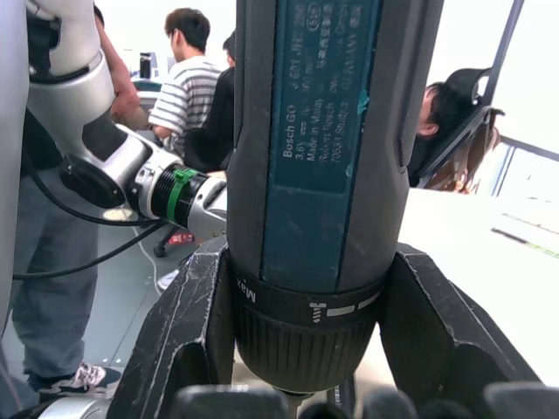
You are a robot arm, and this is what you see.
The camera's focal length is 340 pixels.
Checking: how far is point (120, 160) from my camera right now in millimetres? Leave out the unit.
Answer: 300
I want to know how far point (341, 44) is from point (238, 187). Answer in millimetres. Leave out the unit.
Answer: 32
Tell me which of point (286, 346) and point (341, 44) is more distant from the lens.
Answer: point (286, 346)
